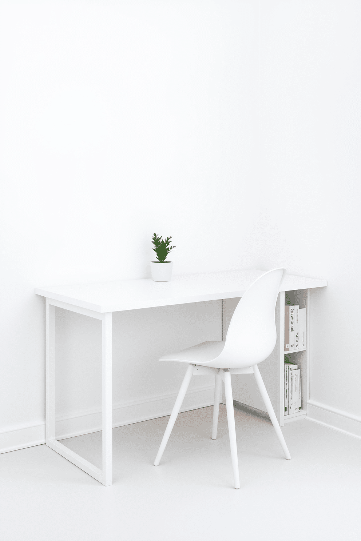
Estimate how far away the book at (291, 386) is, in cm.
271.7
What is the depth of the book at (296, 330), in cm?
270.3
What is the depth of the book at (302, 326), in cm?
272.5
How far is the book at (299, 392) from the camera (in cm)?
274.6
